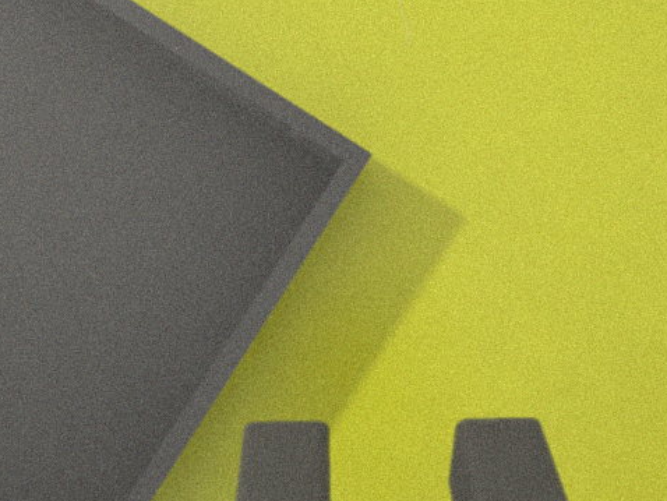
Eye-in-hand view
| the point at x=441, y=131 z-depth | 0.190 m |
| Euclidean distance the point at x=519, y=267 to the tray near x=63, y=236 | 0.126 m |
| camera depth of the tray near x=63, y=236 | 0.185 m |
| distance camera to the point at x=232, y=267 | 0.186 m |
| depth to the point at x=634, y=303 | 0.192 m |
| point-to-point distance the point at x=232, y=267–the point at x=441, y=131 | 0.069 m |
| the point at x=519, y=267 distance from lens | 0.191 m |
